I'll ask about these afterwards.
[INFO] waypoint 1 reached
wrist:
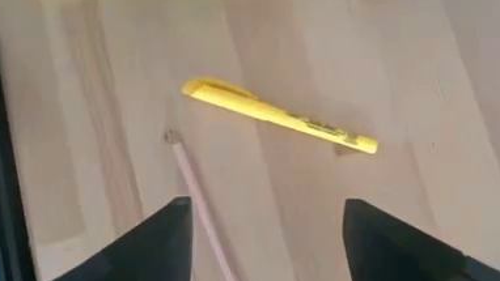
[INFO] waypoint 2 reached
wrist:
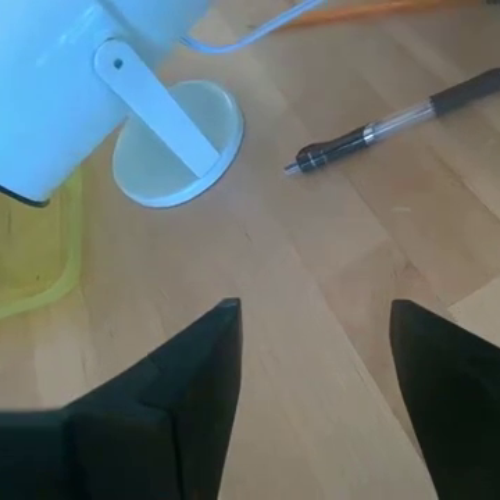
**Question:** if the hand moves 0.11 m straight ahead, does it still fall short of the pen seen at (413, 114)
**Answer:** yep

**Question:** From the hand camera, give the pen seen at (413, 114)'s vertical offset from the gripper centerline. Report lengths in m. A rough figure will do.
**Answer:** up by 0.04 m

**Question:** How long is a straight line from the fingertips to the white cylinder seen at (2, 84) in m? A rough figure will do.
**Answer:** approx. 0.18 m

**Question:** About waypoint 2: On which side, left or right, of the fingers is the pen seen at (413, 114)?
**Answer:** right

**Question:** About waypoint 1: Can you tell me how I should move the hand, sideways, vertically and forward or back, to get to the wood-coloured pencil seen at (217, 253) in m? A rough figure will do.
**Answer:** left by 0.02 m, down by 0.11 m and forward by 0.14 m

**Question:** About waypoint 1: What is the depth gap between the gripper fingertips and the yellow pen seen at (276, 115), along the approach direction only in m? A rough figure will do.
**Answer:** approx. 0.18 m

